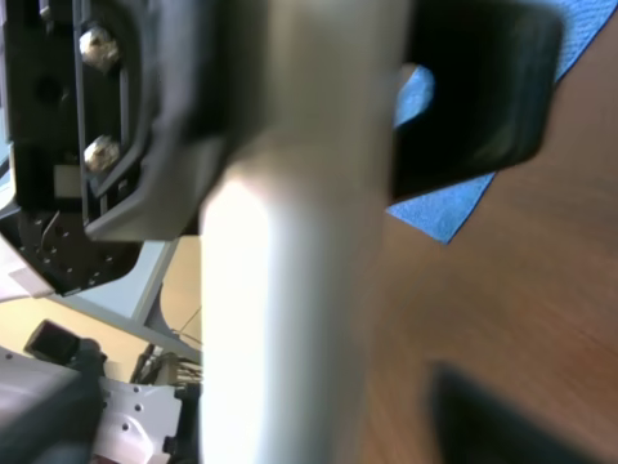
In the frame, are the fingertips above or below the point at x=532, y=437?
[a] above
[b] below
a

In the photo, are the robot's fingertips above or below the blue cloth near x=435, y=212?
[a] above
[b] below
b

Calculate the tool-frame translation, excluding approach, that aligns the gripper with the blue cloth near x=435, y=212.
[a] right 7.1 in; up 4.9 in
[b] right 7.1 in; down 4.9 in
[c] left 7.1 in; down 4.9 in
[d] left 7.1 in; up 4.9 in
b

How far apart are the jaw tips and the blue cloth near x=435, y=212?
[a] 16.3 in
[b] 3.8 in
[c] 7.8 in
a

